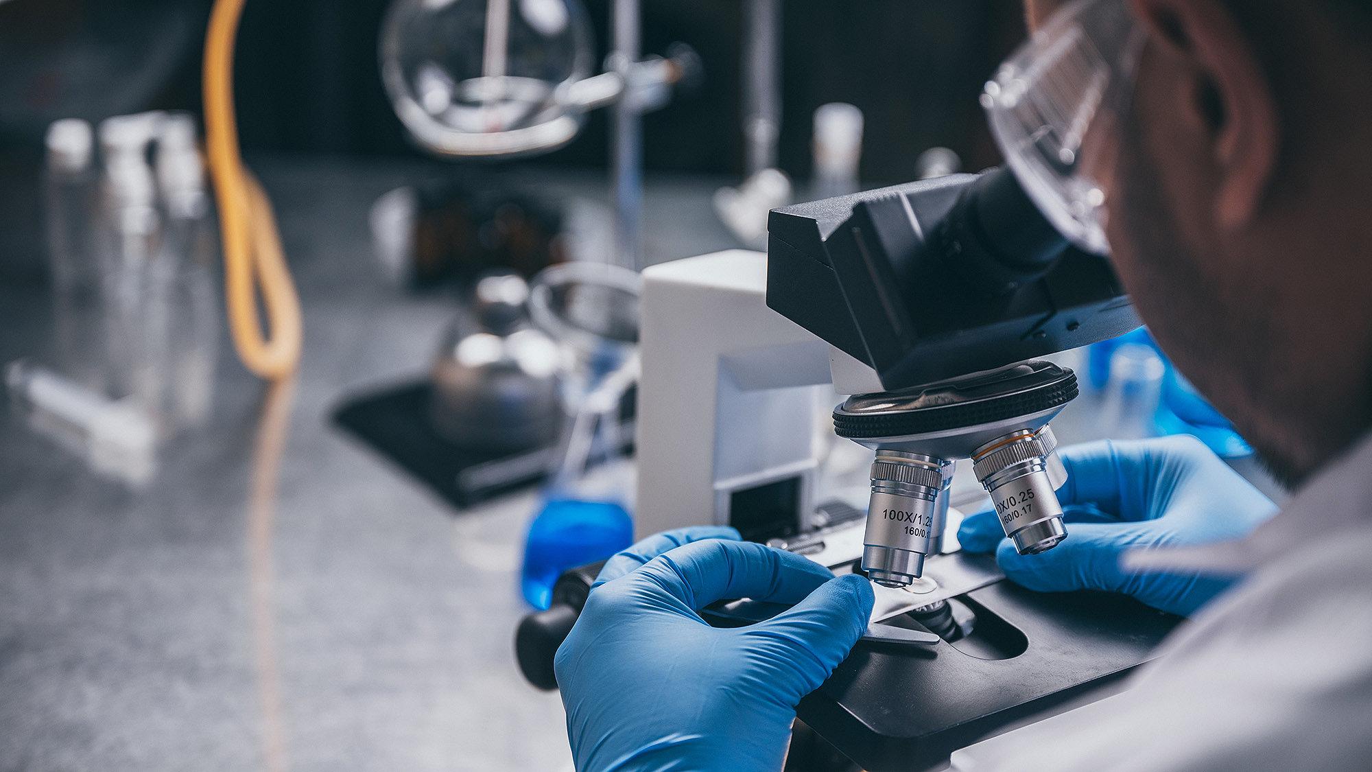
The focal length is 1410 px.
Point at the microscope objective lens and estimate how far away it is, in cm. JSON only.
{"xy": [904, 515], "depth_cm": 51.4}
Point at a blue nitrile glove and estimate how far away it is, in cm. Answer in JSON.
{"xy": [1133, 521], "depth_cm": 64.0}
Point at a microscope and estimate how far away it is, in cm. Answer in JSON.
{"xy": [918, 411], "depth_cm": 49.5}
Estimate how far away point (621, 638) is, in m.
0.533
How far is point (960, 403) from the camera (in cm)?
49.2
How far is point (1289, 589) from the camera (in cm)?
42.0
